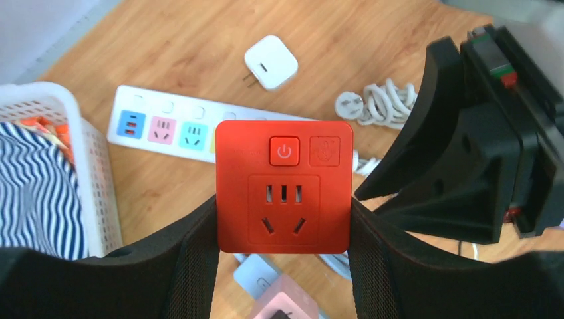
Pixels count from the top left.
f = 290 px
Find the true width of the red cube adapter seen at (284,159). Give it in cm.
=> 6
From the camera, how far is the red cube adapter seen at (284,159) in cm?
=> 12
